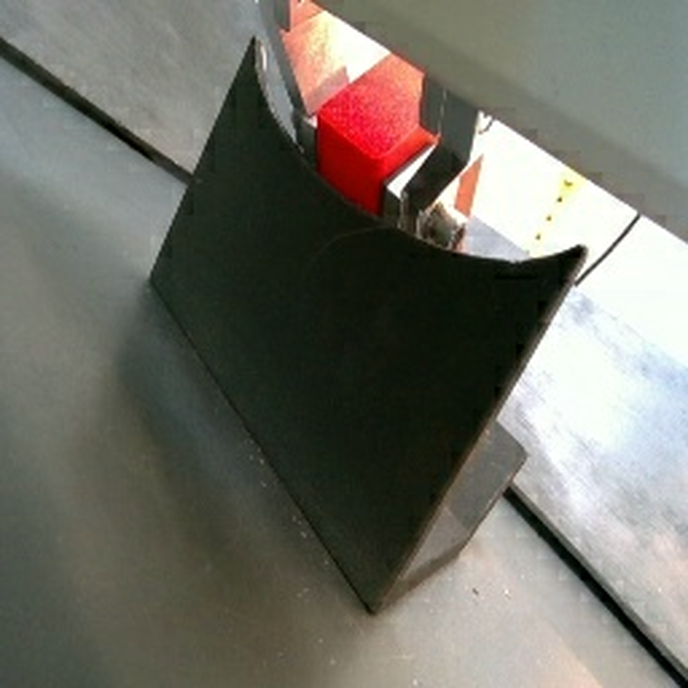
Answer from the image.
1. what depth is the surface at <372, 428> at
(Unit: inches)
Around 4.1 inches.
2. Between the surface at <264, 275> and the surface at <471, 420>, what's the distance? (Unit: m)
Around 0.069 metres.
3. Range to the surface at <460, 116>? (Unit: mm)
Around 96 millimetres.
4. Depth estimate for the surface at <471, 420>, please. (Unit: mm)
Around 91 millimetres.
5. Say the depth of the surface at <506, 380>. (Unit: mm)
Around 89 millimetres.
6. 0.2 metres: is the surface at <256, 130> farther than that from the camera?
No.
